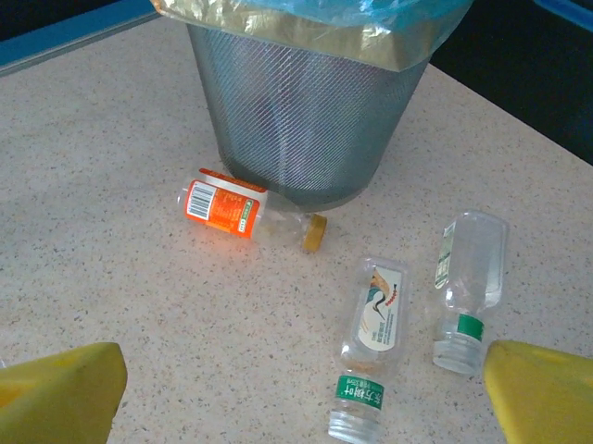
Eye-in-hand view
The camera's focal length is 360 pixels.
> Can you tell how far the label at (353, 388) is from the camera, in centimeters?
30 centimeters
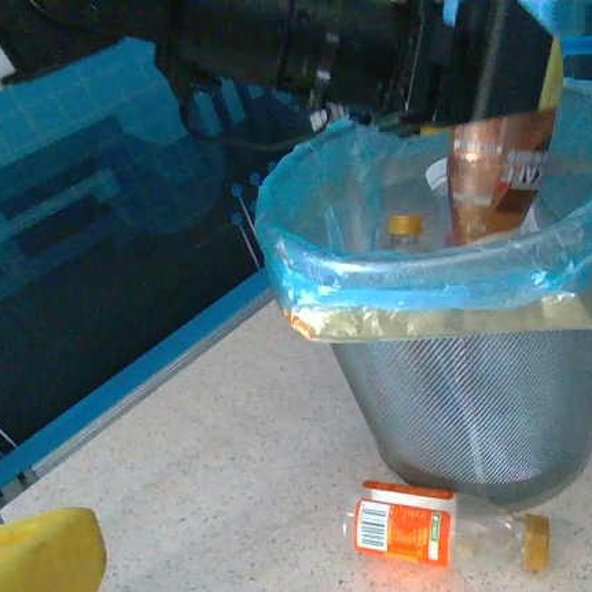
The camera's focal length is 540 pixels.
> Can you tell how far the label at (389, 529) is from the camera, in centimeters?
42 centimeters
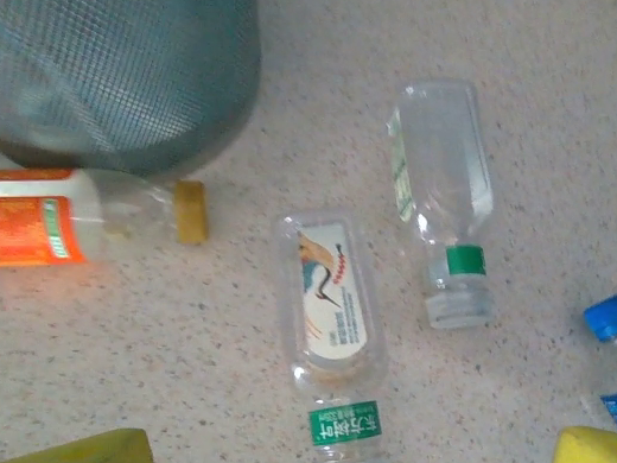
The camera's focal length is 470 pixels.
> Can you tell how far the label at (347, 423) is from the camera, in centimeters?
25 centimeters
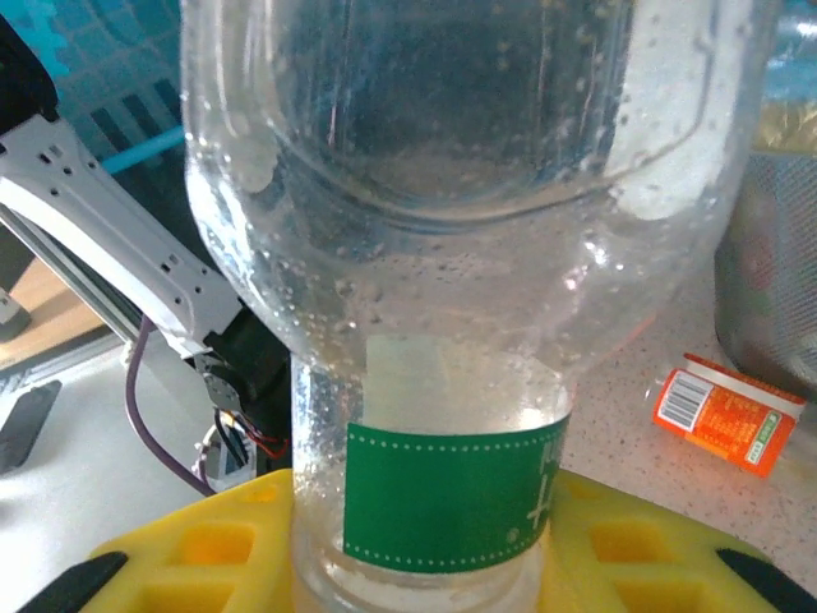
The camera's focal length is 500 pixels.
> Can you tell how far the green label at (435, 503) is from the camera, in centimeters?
6 centimeters
